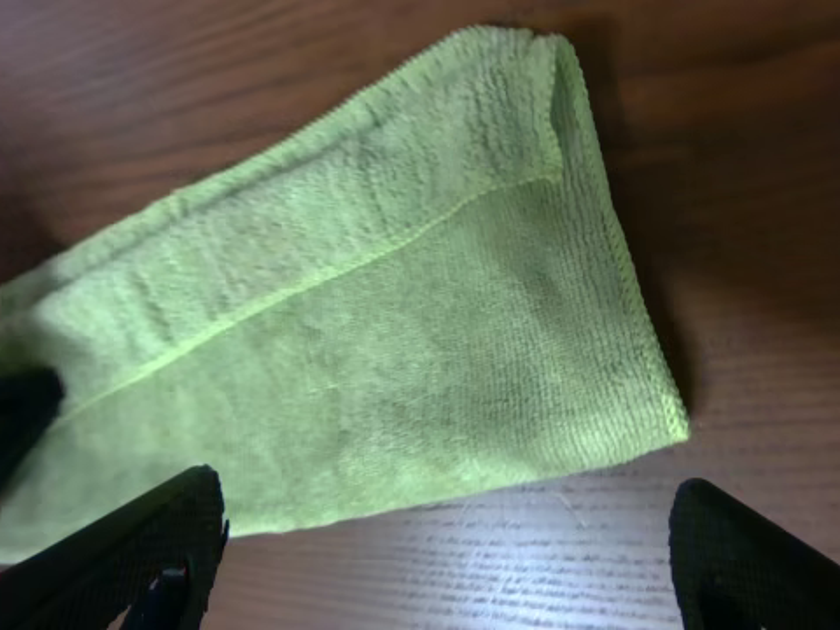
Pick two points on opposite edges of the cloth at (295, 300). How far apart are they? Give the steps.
Actual size ≈ 13.1 cm
Edges: (265, 153), (341, 518)
Apparent size = √((341 − 265)² + (518 − 153)²) = 373 px
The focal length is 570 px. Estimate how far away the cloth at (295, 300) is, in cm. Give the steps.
Depth = focal length × actual size ÷ apparent size = 570 × 13.1 ÷ 373 = 20.0 cm
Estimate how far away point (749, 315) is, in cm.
15.0
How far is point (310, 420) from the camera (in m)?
0.20
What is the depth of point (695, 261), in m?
0.15
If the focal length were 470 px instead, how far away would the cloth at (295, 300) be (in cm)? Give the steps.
Depth = focal length × actual size ÷ apparent size = 470 × 13.1 ÷ 373 = 16.5 cm
